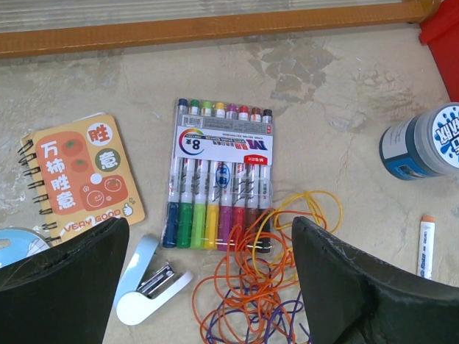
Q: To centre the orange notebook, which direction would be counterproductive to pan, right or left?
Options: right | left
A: right
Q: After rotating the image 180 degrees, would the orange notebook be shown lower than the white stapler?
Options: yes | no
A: yes
